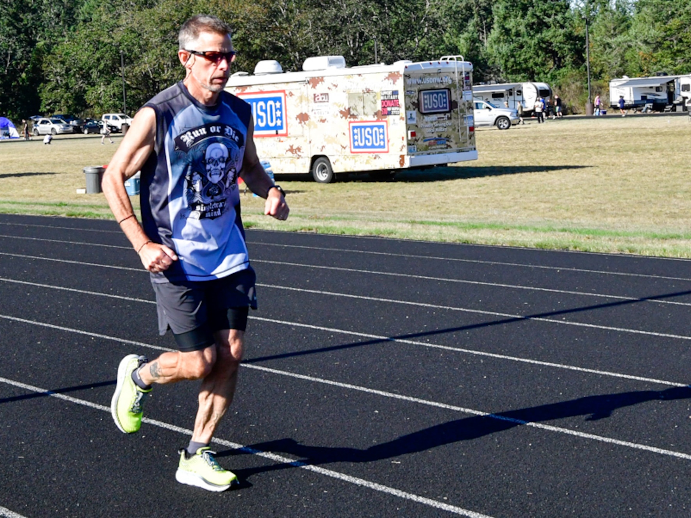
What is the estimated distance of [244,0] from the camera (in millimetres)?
67027

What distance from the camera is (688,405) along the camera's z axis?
6.11 meters

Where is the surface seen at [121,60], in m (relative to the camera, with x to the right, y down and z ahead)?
(-17.06, -15.16, 77.72)

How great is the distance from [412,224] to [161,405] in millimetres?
10519

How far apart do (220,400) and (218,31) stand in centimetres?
170

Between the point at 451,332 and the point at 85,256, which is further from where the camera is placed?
the point at 85,256

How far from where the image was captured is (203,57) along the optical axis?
175 inches

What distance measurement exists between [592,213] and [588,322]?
9599mm

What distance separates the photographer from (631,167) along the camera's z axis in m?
26.1

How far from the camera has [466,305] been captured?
945 cm

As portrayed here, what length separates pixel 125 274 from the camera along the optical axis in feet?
38.8

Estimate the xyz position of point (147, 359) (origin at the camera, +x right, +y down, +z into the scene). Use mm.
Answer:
(-1441, 735, 7430)

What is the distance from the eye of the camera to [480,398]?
20.7ft

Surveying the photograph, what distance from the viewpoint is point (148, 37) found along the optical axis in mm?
72549

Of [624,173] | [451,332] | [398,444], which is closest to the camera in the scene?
[398,444]

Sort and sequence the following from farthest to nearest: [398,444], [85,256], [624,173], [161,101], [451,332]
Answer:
[624,173] > [85,256] > [451,332] > [398,444] > [161,101]

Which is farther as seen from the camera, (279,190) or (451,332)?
(451,332)

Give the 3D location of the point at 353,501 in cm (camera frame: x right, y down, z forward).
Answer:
(4, 110, 461)

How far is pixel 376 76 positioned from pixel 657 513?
20.8 meters

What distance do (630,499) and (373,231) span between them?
11.0 metres

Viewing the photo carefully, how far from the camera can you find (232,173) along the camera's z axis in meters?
4.65

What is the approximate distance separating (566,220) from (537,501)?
1290cm

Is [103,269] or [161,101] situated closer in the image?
[161,101]
